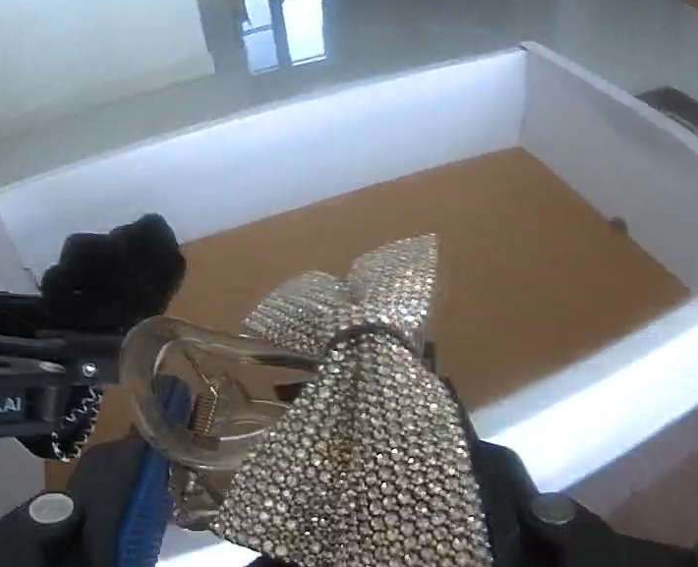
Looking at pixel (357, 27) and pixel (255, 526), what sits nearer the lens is pixel (255, 526).
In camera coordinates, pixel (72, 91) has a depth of 1.84 m.
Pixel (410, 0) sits 2.60 m from the camera.
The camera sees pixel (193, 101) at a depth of 1.92 m.
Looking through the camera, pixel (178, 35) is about 1.90 m away.
